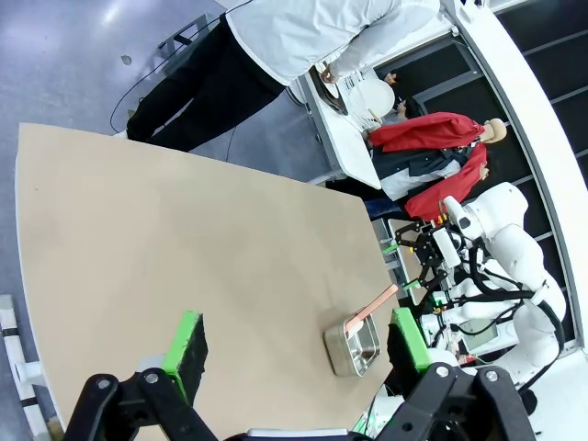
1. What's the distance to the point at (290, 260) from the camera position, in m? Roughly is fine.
Around 0.67 meters.
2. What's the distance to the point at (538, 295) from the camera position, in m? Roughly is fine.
Around 0.52 meters.
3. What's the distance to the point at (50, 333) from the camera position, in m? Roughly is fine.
Around 0.25 meters.
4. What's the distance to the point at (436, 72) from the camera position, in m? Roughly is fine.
Around 4.11 meters.
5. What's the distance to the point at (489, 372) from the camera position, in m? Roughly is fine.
Around 0.09 meters.
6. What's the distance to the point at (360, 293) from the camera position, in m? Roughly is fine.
Around 0.92 meters.
